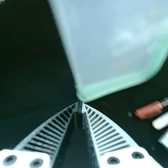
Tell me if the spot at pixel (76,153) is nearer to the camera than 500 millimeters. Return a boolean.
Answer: true
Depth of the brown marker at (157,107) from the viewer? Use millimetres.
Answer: 244 millimeters
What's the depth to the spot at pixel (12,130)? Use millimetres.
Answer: 278 millimeters
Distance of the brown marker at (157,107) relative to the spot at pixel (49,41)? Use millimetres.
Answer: 249 millimeters
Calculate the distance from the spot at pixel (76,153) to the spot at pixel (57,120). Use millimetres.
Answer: 159 millimeters
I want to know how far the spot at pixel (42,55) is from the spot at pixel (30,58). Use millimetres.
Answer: 26 millimeters
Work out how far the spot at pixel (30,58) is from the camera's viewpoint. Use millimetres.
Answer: 333 millimeters
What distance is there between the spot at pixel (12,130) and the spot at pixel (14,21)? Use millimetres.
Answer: 248 millimeters
